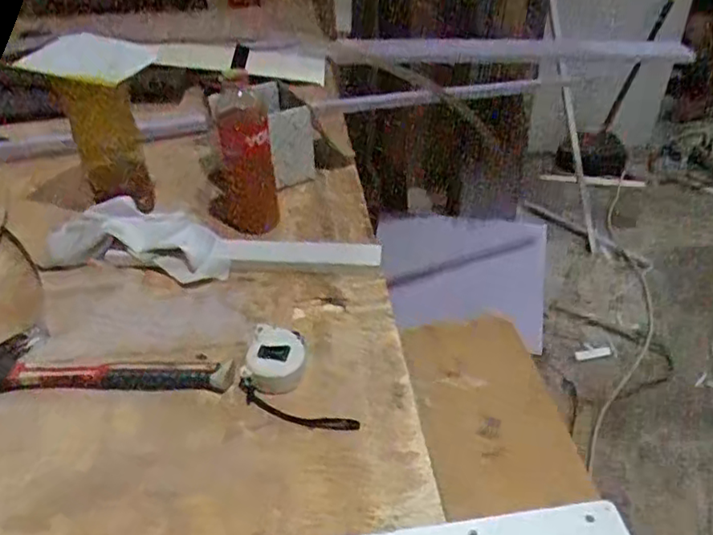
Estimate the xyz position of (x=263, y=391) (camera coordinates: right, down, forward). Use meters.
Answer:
(-0.095, 0.127, 0.656)

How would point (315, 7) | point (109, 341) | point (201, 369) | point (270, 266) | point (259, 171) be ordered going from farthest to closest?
1. point (315, 7)
2. point (259, 171)
3. point (270, 266)
4. point (109, 341)
5. point (201, 369)

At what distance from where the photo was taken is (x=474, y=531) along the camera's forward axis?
1.701 feet

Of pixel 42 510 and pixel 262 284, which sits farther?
pixel 262 284

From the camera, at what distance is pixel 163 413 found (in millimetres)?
648

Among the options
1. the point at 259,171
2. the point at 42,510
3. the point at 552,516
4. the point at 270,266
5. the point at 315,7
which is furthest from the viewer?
the point at 315,7

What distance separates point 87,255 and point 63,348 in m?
0.160

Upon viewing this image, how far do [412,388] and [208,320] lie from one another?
265 mm

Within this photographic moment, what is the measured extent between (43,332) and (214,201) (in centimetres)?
35.8

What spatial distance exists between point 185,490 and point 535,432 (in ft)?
1.093

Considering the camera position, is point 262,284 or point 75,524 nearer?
point 75,524

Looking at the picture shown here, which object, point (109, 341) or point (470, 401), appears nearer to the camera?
point (470, 401)

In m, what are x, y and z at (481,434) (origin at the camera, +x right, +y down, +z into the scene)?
(0.122, 0.162, 0.623)

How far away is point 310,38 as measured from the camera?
4.223 ft

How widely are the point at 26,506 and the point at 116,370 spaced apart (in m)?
0.150

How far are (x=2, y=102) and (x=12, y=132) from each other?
13.7cm

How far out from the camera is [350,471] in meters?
0.587

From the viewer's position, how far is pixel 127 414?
0.649 metres

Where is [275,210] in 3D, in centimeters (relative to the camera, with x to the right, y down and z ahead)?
(-12.5, -8.6, 97.6)

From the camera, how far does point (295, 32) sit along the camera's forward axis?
1334 mm

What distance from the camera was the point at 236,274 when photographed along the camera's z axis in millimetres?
828

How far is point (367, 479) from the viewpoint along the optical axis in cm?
58.2

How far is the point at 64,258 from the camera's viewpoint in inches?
33.35
